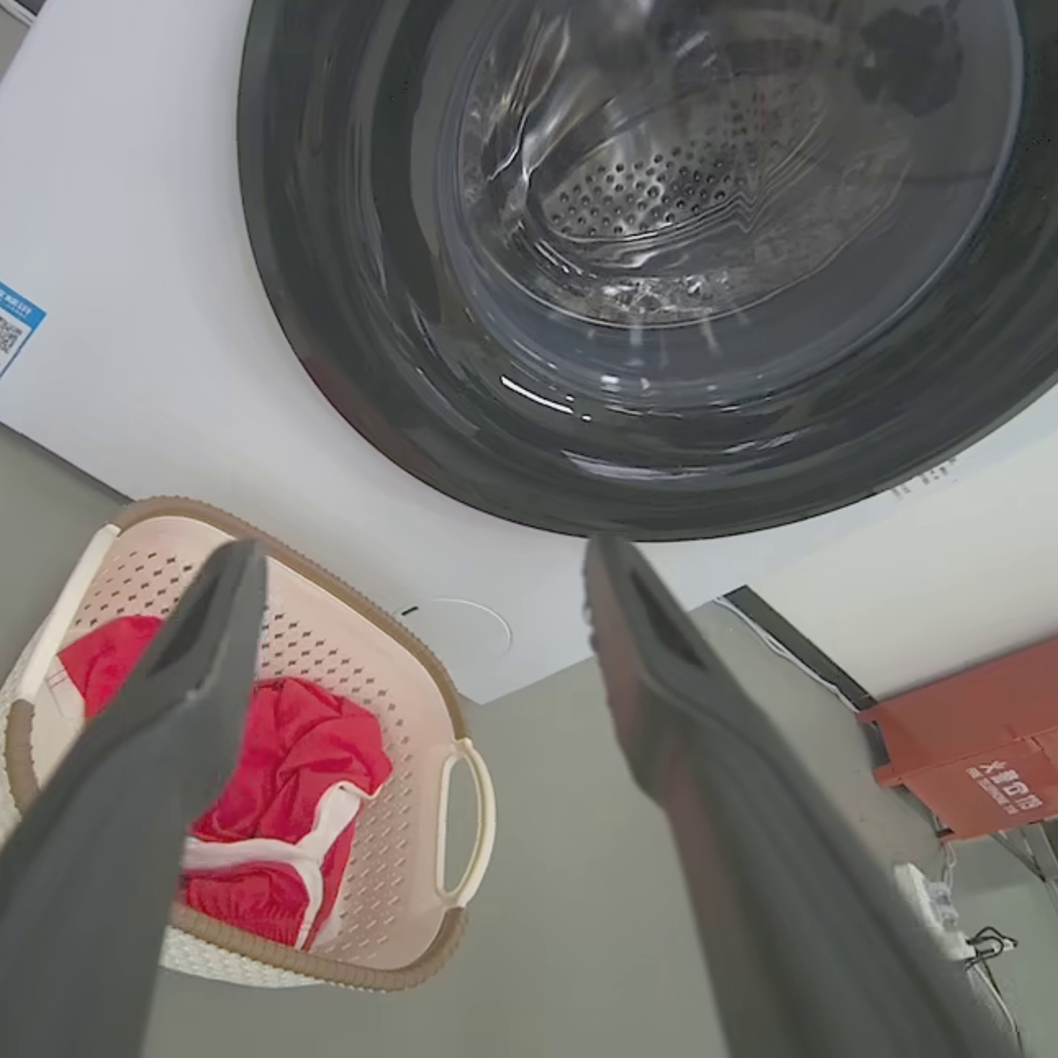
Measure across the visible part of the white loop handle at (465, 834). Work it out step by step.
True size ≈ 11.4 cm
Edge pixels: (465, 737), (465, 904)
Size in the image = 904 - 737 = 167 px
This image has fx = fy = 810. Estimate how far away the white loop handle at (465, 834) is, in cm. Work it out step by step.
Distance from the camera = focal length * true size / size in the image = 810 * 11.4 / 167 = 55.3 cm
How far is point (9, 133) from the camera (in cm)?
45.2
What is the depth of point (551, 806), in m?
0.884
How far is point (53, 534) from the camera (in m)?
0.614
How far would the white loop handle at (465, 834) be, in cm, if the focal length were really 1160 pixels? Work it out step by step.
Distance from the camera = focal length * true size / size in the image = 1160 * 11.4 / 167 = 79.2 cm
